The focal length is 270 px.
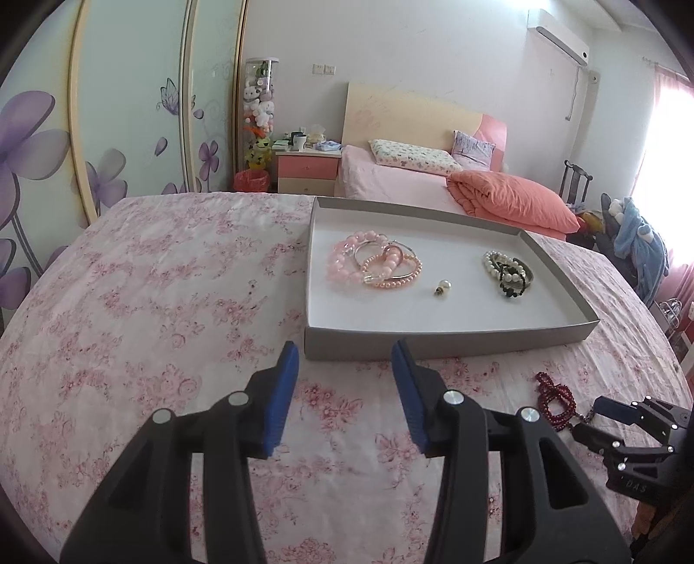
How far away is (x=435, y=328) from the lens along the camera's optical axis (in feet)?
0.72

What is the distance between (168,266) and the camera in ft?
0.77

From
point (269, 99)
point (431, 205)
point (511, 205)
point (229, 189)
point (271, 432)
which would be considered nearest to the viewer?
point (271, 432)

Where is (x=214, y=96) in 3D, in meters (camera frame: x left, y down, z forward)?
(0.859, -1.219, 1.270)

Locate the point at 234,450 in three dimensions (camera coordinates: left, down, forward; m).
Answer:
(0.028, 0.043, 0.054)

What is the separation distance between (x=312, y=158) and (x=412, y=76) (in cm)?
110.7

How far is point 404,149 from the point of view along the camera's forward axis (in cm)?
173.6

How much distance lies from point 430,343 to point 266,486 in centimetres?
14.0

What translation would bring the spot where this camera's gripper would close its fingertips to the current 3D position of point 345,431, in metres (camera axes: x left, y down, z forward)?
(0.000, 0.055, 0.014)

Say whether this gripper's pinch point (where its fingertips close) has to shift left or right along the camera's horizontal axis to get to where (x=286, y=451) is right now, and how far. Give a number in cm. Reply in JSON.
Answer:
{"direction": "left", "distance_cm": 3.4}

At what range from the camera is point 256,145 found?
1.74 metres

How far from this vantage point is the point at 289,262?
264 millimetres

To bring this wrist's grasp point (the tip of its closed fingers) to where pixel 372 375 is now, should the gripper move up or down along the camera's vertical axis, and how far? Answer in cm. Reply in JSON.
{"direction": "down", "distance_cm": 2.9}

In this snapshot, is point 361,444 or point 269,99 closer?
point 361,444

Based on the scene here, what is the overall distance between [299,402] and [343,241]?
0.583 ft

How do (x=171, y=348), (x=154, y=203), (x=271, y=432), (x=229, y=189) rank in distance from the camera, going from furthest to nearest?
(x=229, y=189) → (x=154, y=203) → (x=171, y=348) → (x=271, y=432)

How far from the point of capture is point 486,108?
177.0cm

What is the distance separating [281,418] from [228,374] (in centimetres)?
10.2

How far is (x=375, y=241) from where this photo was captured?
302 mm

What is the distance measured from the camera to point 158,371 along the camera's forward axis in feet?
0.49

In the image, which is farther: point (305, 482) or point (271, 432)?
point (305, 482)

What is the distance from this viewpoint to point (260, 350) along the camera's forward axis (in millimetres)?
181

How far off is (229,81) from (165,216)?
73.45 inches

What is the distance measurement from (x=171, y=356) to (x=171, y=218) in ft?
0.78

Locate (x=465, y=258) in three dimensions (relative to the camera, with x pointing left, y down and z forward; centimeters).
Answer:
(-15.0, -3.1, 31.1)

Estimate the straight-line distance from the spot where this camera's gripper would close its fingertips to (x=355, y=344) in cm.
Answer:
4.0

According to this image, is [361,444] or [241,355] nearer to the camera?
[361,444]
